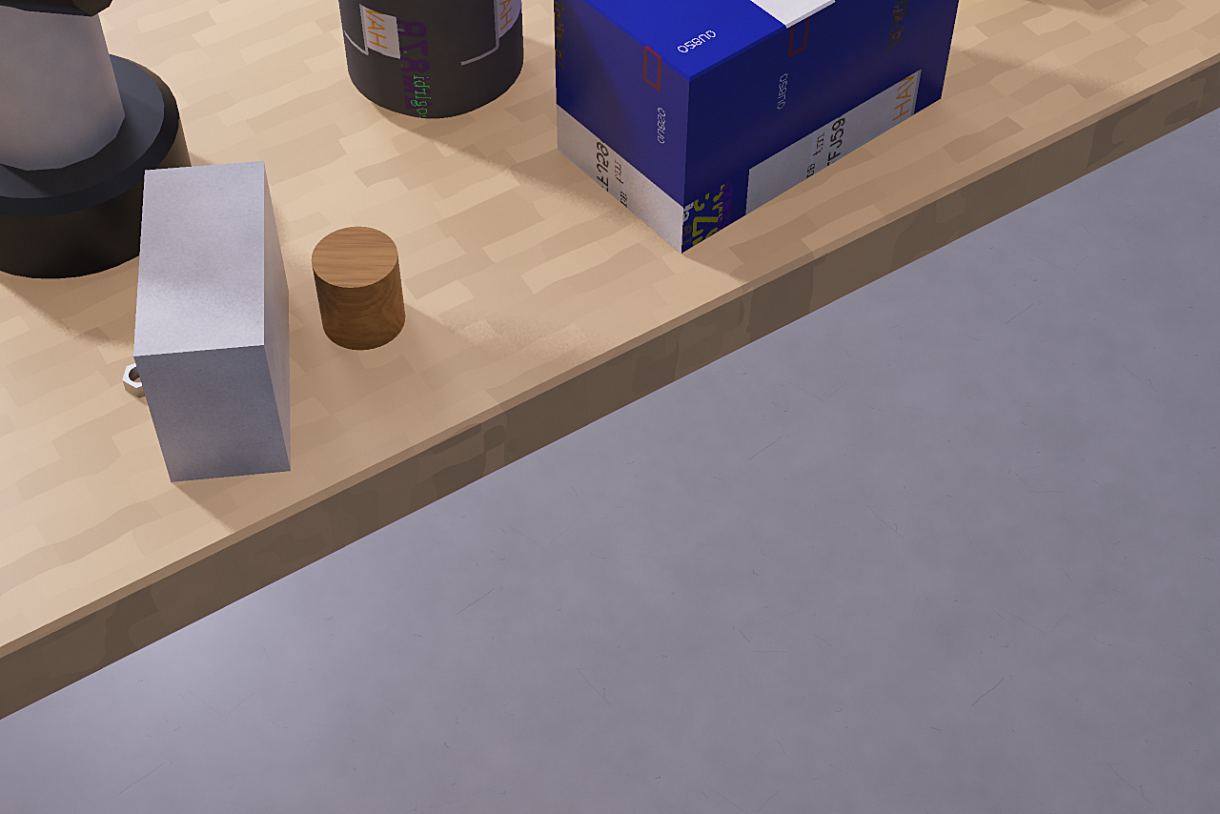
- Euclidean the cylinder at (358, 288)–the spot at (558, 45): 4 inches.
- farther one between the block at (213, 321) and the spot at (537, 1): The spot at (537, 1).
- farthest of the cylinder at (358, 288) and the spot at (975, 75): The spot at (975, 75).
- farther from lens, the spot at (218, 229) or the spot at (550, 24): The spot at (550, 24).
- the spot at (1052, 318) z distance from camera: 65 inches.
